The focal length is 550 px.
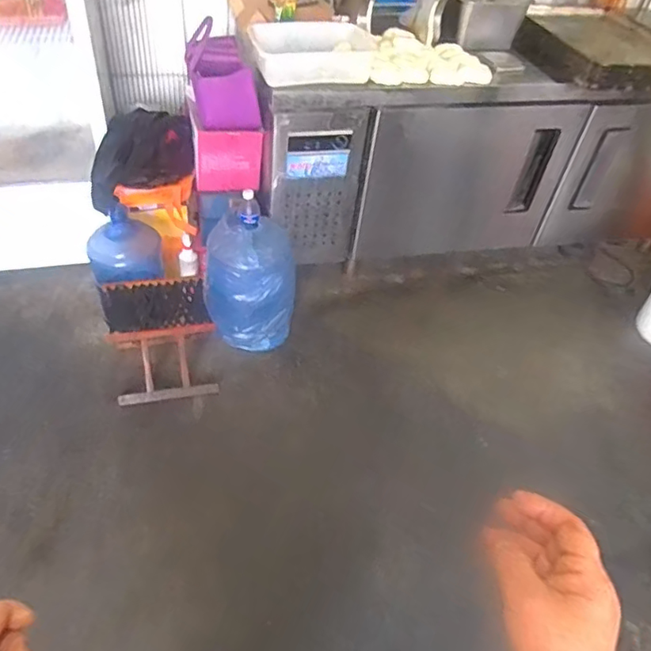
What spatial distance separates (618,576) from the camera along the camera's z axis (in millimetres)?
1399

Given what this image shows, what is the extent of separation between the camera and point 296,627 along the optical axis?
1.275m

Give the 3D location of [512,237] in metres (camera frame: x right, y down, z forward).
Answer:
(0.712, -0.336, 2.190)

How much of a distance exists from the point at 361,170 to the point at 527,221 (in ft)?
2.418

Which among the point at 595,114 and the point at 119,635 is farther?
the point at 595,114

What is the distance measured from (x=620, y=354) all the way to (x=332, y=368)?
1.188 metres

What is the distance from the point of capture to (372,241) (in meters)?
2.184

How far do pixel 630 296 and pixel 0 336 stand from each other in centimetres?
239.9

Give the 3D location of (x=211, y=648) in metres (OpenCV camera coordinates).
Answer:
(-0.262, 0.743, 1.244)

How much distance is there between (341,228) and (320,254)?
128mm

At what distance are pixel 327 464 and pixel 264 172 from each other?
98.3 cm

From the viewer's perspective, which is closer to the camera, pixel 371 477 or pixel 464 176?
pixel 371 477

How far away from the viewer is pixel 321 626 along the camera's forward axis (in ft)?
4.187

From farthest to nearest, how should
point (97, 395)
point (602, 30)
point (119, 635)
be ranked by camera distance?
1. point (602, 30)
2. point (97, 395)
3. point (119, 635)

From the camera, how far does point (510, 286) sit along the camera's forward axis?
2566 mm

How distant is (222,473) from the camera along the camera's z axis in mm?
1576

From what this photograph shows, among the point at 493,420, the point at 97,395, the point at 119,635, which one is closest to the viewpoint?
the point at 119,635

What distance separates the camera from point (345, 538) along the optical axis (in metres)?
1.429

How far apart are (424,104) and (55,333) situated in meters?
1.435

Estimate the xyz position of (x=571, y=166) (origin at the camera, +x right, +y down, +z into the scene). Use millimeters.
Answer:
(874, -567, 2055)

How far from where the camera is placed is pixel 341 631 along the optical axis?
1.264 meters

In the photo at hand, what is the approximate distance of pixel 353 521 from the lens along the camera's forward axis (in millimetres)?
1456
